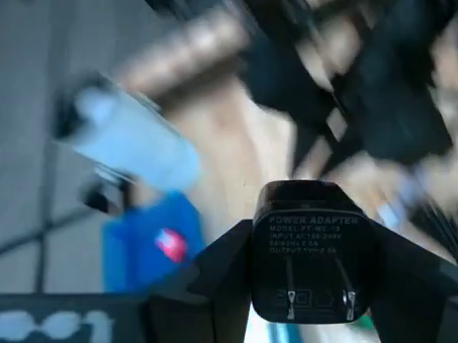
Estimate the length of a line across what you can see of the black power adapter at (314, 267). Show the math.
True span ≈ 4.3 cm
Edge pixels: (314, 180), (314, 323)
Span in the image = 323 - 180 = 143 px
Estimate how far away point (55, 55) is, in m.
2.653
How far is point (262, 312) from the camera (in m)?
0.086
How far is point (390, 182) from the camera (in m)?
0.430
